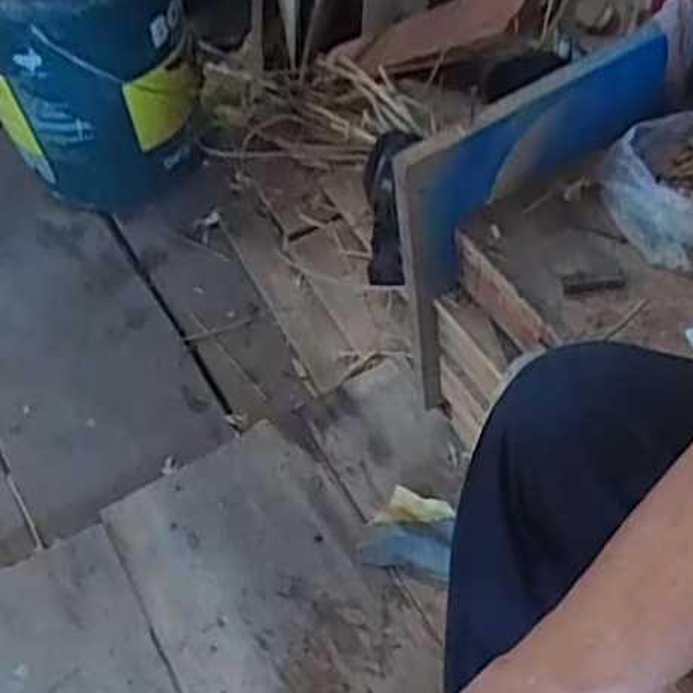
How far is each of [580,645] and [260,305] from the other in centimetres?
88.8

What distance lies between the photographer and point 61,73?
1128 mm

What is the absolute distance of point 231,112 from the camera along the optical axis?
151.1cm

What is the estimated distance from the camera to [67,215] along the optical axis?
4.273 ft

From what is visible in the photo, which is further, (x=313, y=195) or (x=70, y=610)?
(x=313, y=195)

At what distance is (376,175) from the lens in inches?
43.21

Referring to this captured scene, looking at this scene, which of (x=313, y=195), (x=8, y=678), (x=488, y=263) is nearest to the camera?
(x=488, y=263)

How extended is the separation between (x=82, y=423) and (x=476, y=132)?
61.2 centimetres

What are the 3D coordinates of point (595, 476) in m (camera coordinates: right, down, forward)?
(0.134, 0.070, 0.448)

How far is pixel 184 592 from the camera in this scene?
0.902m

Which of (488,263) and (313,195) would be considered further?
(313,195)

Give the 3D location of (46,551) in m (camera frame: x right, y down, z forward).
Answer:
(-0.326, 0.228, 0.946)

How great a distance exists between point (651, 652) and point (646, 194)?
468mm

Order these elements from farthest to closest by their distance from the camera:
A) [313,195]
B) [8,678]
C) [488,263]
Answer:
1. [313,195]
2. [8,678]
3. [488,263]

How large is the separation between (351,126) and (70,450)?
53.7cm

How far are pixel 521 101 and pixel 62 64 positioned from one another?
24.79 inches

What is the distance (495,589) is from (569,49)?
0.670 m

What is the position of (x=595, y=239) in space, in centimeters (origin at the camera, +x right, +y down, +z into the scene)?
(20.5, -8.4, 72.0)

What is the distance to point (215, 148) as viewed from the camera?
4.229 ft

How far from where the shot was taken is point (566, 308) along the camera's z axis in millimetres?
686

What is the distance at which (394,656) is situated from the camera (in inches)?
32.22

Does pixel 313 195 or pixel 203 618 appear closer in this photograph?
pixel 203 618

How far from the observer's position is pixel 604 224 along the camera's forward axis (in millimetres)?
724
